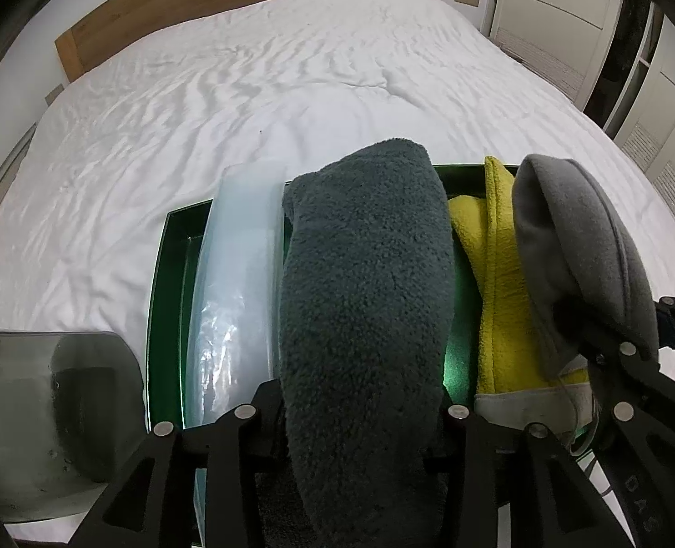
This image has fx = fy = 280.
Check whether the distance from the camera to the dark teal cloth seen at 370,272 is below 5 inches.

Yes

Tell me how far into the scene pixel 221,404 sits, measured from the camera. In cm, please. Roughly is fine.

10 centimetres

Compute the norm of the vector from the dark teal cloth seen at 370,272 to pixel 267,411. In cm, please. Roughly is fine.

6 centimetres

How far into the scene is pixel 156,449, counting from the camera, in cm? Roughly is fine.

6 centimetres

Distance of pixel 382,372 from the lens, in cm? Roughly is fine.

7 centimetres

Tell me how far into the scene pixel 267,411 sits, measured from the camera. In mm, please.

82 millimetres

